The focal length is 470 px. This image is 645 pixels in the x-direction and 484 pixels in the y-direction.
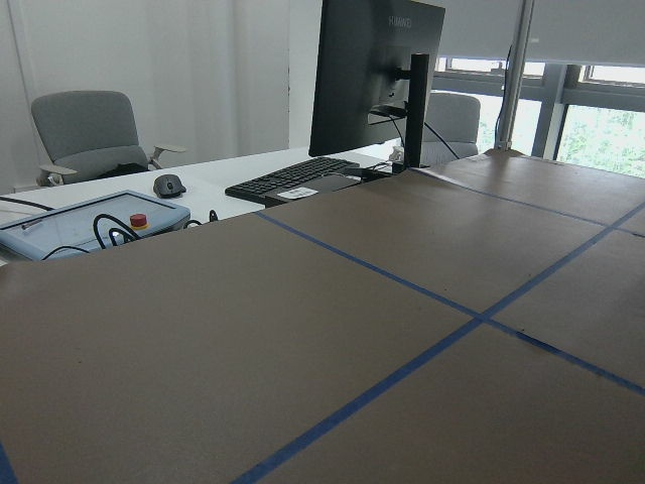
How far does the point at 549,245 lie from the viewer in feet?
2.15

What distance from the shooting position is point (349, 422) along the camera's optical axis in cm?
33.7

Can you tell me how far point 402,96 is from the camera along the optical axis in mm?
1097

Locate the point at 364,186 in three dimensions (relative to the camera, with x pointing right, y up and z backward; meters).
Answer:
(0.079, 0.110, -0.885)

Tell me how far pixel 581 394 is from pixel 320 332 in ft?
0.73

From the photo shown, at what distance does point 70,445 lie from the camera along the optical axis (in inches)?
12.22

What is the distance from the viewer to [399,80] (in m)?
1.06

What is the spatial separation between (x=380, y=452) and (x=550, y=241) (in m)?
0.48

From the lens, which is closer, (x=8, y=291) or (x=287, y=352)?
(x=287, y=352)

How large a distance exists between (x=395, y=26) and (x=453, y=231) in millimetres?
515

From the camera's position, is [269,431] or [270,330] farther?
[270,330]

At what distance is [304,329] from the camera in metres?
0.45

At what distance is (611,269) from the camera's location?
59.2 centimetres

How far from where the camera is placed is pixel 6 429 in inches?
12.63

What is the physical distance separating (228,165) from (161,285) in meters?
0.87

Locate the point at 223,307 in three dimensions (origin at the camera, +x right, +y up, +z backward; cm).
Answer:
(-10.1, -6.4, -47.6)

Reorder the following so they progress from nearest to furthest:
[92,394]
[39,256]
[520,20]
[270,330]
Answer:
[92,394] < [270,330] < [39,256] < [520,20]

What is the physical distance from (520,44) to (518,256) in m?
0.67

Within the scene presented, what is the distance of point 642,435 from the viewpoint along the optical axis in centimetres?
33.6

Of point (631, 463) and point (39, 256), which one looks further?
point (39, 256)

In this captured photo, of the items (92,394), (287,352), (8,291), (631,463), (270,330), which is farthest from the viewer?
(8,291)

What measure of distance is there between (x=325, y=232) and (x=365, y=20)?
1.519 feet

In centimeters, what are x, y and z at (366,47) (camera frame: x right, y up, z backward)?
(8.6, 38.3, -91.3)
